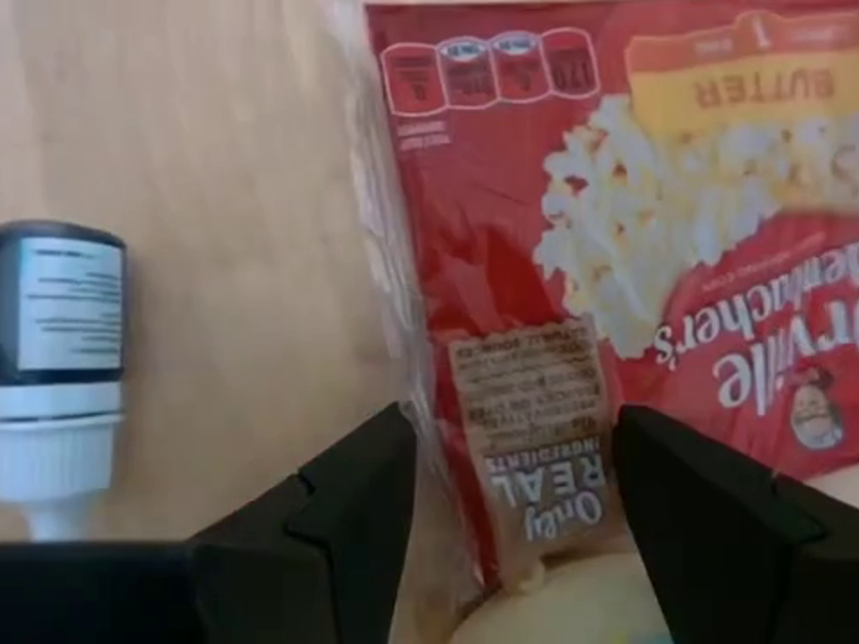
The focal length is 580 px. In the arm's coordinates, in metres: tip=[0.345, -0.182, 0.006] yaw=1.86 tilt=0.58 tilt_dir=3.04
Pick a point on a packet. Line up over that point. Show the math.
Packet: pixel (714, 190)
Where the gripper would land: (513, 423)
Error right in the image ~ 0.042 m
Error up in the image ~ 0.048 m
Image right, in the arm's axes = (cos(yaw), sin(yaw)) = (cos(1.86), sin(1.86)) = (-0.285, 0.958)
Image up, in the arm's axes = (-sin(yaw), cos(yaw)) = (-0.958, -0.285)
Move = error right * image right + error up * image up = 0.042 * (-0.285, 0.958) + 0.048 * (-0.958, -0.285) = (-0.058, 0.027) m
Target = tip + move = (0.345, -0.182) + (-0.058, 0.027) = (0.287, -0.155) m
Distance to move = sqrt((-0.058)**2 + 0.027**2) = 0.064 m
Lined up already (within 0.02 m)? 0.064 >= 0.02, so no
